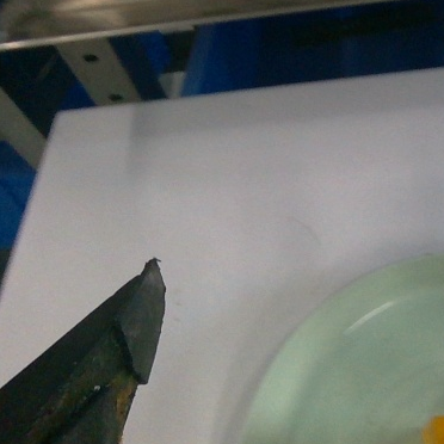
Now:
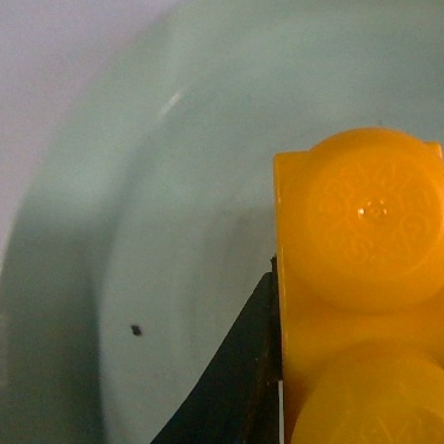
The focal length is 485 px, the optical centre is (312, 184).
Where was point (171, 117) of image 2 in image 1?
[337, 352]
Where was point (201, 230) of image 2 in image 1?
[353, 436]
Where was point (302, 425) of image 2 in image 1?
out of view
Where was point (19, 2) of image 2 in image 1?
[230, 257]
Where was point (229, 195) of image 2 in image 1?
[373, 411]
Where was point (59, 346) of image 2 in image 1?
out of view
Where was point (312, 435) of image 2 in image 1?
out of view
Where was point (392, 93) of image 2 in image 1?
out of view
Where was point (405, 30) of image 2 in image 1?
out of view
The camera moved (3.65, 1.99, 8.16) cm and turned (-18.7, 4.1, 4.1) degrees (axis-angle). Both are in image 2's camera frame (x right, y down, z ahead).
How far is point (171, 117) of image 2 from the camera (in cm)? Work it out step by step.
Match in image 1: (337, 352)
Lens distortion: small
With the camera's turn undone = (337, 352) rotated by (18.7, -4.1, -4.1) degrees = (307, 187)
Parallax in x = 307 - 171 = 136 px
Pixels from centre = 307 - 312 = -5 px
Depth = (focal length * move right - pixels from centre * move ahead) / parallax = (485 * 3.65 - (-5) * 8.16) / 136 = (1770.25 - (-40.8)) / 136 = 1811.05 / 136 = 13.3 cm
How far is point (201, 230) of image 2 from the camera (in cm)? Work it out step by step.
Match in image 1: (353, 436)
Lens distortion: small
With the camera's turn undone = (353, 436) rotated by (18.7, -4.1, -4.1) degrees = (326, 256)
Parallax in x = 326 - 201 = 125 px
Pixels from centre = 326 - 312 = 14 px
Depth = (focal length * move right - pixels from centre * move ahead) / parallax = (485 * 3.65 - 14 * 8.16) / 125 = (1770.25 - 114.24) / 125 = 1656.01 / 125 = 13.2 cm
